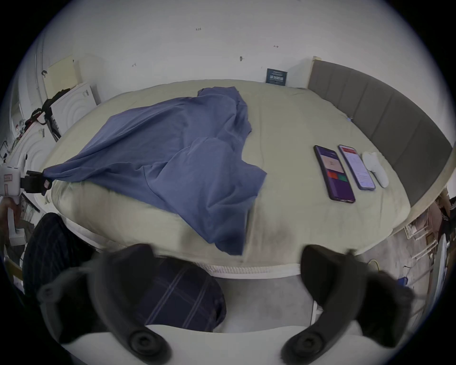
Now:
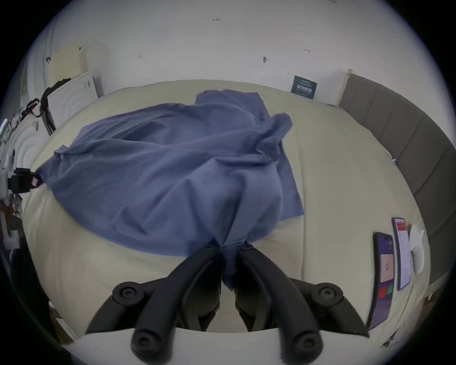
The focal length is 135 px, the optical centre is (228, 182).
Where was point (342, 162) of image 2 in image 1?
[290, 117]
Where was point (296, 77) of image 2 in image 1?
[268, 69]
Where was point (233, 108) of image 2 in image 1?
[220, 96]
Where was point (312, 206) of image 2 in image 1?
[264, 132]
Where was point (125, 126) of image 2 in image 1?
[154, 112]
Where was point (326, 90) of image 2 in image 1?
[296, 77]
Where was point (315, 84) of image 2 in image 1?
[285, 73]
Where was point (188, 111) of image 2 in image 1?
[195, 100]
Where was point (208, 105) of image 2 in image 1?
[206, 96]
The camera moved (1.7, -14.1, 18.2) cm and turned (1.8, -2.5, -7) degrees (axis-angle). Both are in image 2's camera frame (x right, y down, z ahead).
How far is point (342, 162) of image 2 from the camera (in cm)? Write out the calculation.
In image 1: (290, 117)
Lens distortion: too large to triangulate
Depth by eye ≈ 21.4 cm
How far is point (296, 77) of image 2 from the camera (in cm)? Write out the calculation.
In image 1: (268, 69)
Lens distortion: too large to triangulate
Depth by eye ≈ 66.0 cm
